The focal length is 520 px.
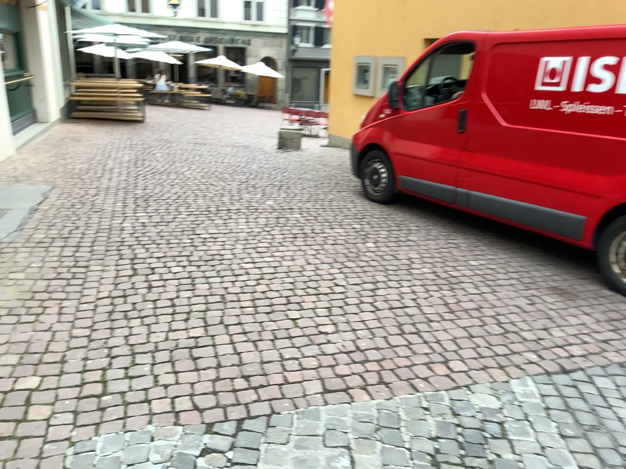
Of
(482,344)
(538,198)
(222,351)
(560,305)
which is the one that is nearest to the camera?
(222,351)

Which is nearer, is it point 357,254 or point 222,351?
point 222,351

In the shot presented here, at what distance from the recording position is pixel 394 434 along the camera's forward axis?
2.23 meters

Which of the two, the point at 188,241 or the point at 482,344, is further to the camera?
the point at 188,241

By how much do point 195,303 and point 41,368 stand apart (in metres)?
1.03

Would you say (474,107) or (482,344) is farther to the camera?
(474,107)

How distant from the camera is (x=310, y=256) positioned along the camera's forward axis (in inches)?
169

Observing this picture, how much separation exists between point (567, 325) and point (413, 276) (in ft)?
3.68

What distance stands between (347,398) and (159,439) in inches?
34.2

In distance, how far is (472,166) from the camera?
15.1 ft

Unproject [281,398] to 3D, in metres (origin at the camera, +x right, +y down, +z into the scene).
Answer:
(-0.13, 0.77, 2.45)

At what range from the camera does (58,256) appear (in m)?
4.04

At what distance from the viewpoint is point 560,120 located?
156 inches

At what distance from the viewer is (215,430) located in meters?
2.21

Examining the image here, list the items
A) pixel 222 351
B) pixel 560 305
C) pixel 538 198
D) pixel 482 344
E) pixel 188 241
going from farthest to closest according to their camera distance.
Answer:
pixel 188 241 → pixel 538 198 → pixel 560 305 → pixel 482 344 → pixel 222 351

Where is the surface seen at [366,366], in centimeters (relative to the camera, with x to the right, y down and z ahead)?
(31, 70, 275)

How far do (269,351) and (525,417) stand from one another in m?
1.31

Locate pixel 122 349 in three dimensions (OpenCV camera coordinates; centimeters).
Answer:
(-101, 62, 281)

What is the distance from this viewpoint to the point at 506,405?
248 centimetres

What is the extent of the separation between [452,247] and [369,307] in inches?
63.7

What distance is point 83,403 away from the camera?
2.37 m

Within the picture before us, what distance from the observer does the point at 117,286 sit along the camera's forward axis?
3615 millimetres

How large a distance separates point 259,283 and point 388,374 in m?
1.36
